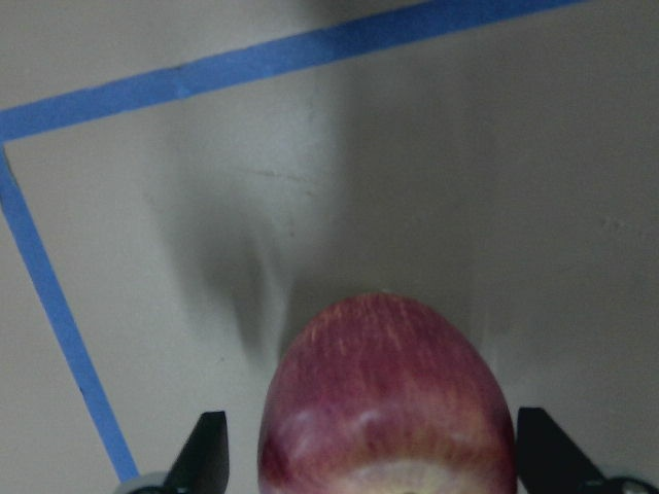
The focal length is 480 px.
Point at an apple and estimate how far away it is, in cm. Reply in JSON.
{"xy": [385, 403], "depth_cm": 11.8}
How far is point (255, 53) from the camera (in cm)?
14.2
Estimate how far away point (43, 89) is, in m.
0.149
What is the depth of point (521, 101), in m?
0.143
